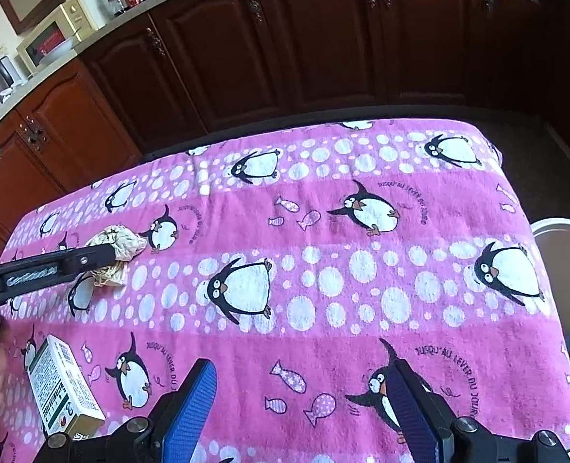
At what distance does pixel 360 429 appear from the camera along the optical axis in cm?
13.2

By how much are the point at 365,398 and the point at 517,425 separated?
94mm

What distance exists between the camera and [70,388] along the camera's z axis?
0.539 ft

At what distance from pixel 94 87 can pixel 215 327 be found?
1.38m

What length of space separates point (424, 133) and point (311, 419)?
276 millimetres

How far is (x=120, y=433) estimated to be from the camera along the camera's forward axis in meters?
0.06

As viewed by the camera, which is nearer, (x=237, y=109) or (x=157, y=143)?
(x=237, y=109)

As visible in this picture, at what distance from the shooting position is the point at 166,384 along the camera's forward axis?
6.99 inches

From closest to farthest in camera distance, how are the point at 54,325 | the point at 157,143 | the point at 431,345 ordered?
the point at 431,345
the point at 54,325
the point at 157,143

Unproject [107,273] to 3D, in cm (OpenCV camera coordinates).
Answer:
(-16.5, 3.2, 24.2)

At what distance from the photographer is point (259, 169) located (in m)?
0.29

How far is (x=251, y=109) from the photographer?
1221 mm

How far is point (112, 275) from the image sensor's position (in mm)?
245

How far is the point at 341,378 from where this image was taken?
154mm

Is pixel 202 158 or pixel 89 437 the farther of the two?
pixel 202 158

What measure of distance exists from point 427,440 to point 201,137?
56.99 inches

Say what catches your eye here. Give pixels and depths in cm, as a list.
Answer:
- paper wad [128, 242]: 24.8 cm
- tablecloth [343, 283]: 19.3 cm

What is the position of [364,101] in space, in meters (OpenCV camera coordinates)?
(0.320, -0.559, 1.153)
